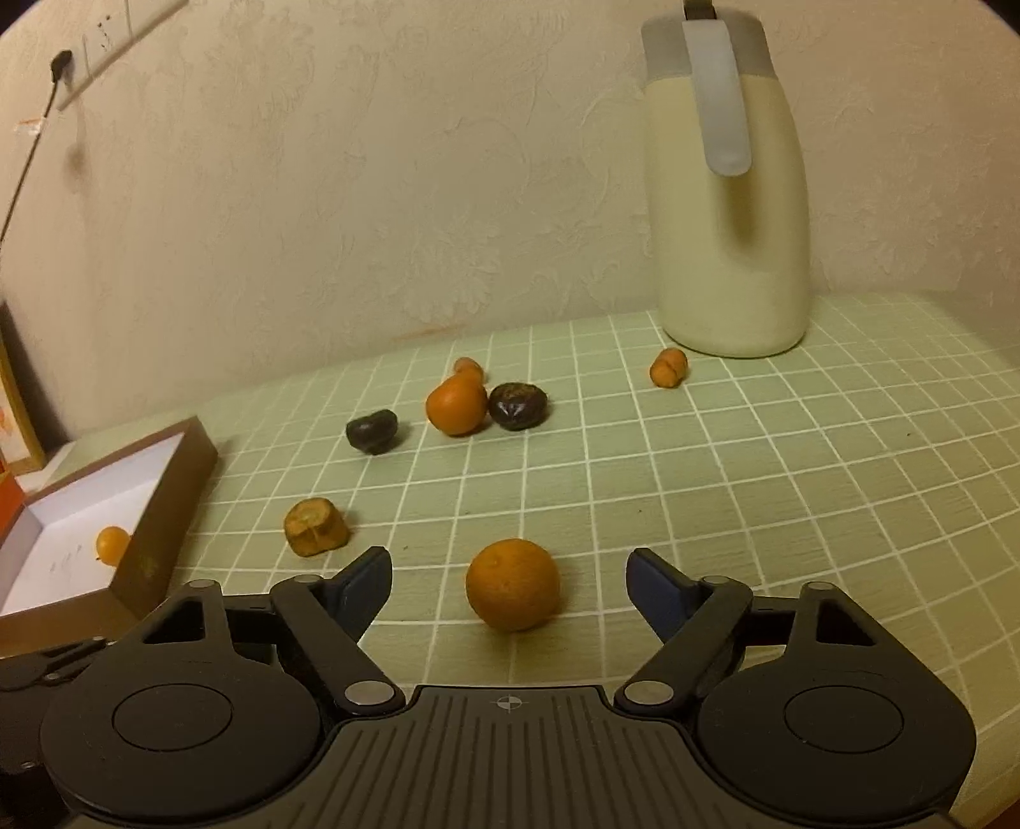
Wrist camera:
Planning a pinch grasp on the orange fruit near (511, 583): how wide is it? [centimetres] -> 3.9 cm
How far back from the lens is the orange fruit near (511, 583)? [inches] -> 7.1 in
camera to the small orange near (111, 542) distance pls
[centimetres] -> 26.5 cm
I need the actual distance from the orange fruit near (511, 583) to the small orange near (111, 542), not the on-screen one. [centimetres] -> 31.4 cm
